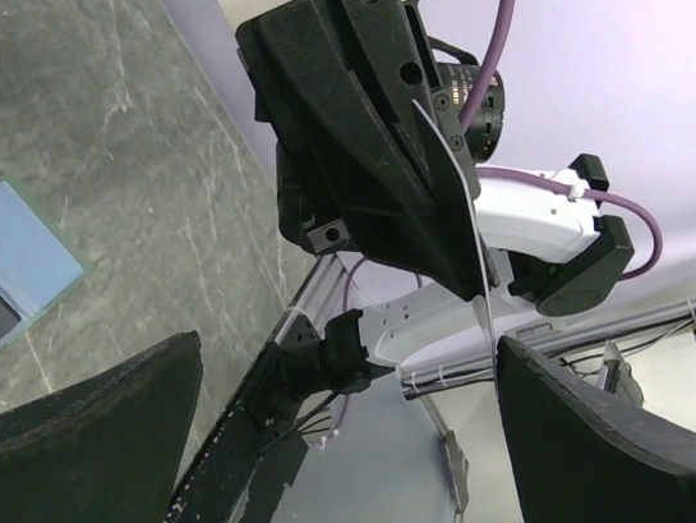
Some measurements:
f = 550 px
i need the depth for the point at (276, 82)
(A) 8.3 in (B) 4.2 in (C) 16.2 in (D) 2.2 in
A
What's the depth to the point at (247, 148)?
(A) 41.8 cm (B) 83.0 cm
B
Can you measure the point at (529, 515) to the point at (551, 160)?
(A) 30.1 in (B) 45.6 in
A
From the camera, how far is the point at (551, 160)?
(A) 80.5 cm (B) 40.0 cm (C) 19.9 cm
A
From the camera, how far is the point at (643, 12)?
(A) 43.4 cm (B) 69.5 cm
B
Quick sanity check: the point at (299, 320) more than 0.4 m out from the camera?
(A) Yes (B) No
A
